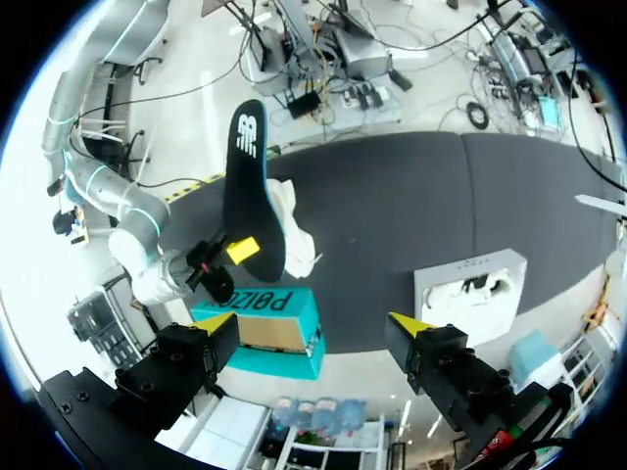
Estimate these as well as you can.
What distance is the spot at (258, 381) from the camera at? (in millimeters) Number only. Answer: 2132
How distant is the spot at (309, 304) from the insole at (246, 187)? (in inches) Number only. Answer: 17.3
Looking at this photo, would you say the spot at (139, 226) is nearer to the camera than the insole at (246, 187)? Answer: No
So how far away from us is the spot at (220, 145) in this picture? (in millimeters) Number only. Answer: 1361
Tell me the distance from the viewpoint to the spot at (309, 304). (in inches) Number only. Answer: 23.5
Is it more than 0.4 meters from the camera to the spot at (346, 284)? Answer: Yes
